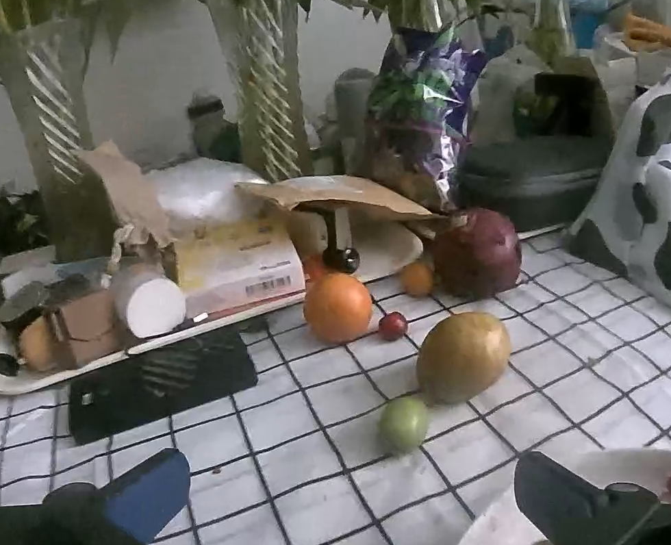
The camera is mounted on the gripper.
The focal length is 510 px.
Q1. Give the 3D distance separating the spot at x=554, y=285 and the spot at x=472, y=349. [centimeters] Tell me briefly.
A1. That's roughly 17.6 centimetres.

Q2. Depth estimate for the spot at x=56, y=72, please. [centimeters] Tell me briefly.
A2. I'd estimate 44.1 centimetres.

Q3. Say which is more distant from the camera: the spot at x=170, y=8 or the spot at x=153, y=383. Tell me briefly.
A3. It would be the spot at x=170, y=8.

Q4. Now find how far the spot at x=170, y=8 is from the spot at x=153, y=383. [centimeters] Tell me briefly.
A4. Around 85.7 centimetres, point to point.

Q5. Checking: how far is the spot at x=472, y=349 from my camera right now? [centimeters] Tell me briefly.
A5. I'd estimate 29.6 centimetres.

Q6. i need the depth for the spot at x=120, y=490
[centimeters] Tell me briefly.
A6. Approximately 9.3 centimetres.

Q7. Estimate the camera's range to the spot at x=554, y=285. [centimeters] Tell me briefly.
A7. That's 42.6 centimetres.

